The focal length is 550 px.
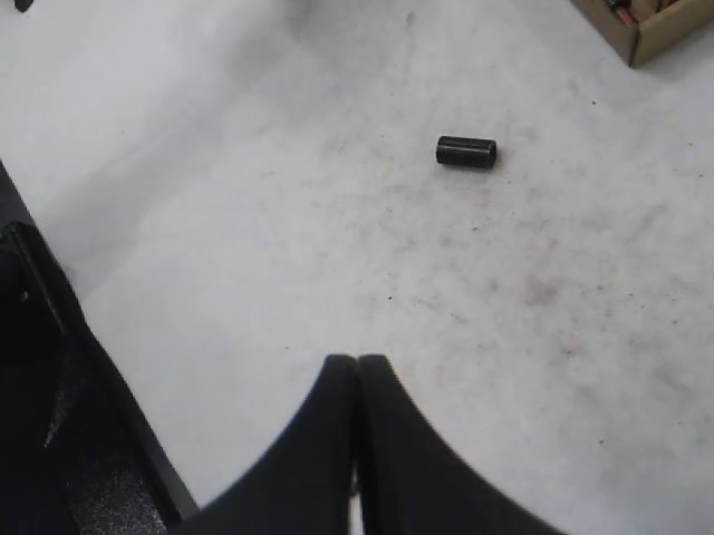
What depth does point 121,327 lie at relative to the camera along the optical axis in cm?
42.1

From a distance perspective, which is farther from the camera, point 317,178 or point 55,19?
point 55,19

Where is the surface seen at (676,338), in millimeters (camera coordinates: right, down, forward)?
(163, 49, 282)

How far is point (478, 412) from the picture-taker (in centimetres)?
30.9

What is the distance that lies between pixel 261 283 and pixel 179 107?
17.7 centimetres

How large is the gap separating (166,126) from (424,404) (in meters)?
0.305

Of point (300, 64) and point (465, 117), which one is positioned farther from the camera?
point (300, 64)

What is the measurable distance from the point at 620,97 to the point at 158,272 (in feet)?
1.117

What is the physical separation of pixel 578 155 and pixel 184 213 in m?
0.285

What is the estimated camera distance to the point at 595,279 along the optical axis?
11.95 inches

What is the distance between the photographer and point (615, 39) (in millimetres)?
322

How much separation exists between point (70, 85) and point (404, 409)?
1.744 feet

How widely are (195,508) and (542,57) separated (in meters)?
0.369

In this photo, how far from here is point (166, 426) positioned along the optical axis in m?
0.385

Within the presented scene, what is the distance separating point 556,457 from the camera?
0.290 m

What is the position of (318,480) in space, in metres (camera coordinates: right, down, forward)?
(-0.005, 0.030, 0.070)

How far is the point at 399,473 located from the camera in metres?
0.073

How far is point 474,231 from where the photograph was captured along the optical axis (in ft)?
1.099

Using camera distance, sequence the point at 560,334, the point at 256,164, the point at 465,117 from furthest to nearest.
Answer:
1. the point at 256,164
2. the point at 465,117
3. the point at 560,334

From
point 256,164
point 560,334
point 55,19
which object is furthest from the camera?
point 55,19

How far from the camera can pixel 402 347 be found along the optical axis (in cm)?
33.5

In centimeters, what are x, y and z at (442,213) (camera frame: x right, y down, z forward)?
(5.2, -1.9, 34.6)

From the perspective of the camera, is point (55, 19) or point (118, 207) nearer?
point (118, 207)
